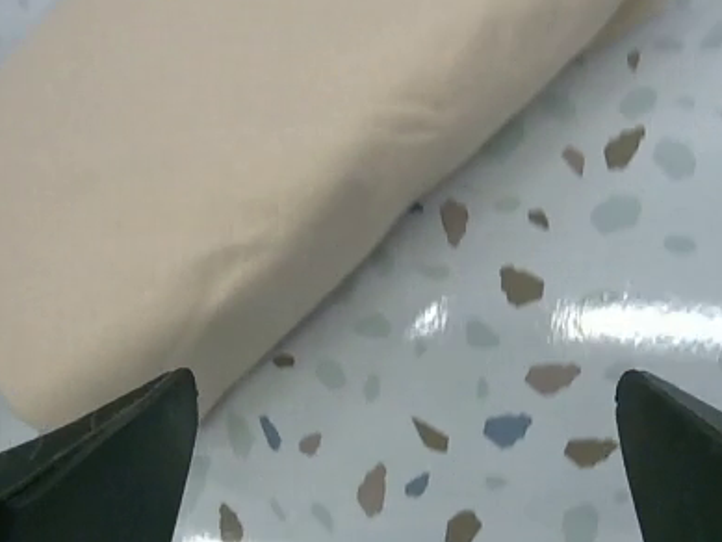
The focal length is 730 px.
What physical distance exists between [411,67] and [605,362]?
0.423 ft

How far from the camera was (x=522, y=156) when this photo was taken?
0.302 metres

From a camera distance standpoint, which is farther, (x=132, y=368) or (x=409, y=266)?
(x=409, y=266)

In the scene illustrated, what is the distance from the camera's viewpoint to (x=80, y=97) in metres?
0.303

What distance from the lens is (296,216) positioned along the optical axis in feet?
0.805

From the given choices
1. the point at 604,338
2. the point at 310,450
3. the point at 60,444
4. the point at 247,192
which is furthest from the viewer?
the point at 310,450

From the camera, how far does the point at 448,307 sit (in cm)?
29.8

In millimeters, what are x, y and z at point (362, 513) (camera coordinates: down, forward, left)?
(97, 289, -1)

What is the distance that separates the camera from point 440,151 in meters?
0.262

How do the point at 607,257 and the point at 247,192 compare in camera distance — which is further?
the point at 607,257

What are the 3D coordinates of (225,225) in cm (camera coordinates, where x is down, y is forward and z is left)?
(-1.5, 25.0, 4.5)

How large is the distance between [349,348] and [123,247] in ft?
0.328

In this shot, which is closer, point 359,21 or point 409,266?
point 359,21

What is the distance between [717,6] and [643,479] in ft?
0.762

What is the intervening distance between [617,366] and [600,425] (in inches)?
0.91

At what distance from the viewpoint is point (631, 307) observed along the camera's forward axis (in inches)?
10.64

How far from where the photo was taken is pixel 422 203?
1.030 ft

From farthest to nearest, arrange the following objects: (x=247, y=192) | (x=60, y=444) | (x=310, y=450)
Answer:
(x=310, y=450), (x=247, y=192), (x=60, y=444)

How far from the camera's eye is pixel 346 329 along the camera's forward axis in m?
0.312

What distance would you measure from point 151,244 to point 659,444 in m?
0.189

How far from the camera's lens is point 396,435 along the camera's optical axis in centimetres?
29.3

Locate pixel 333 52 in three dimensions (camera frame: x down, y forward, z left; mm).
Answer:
(-75, 257, 9)

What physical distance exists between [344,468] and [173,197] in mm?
126
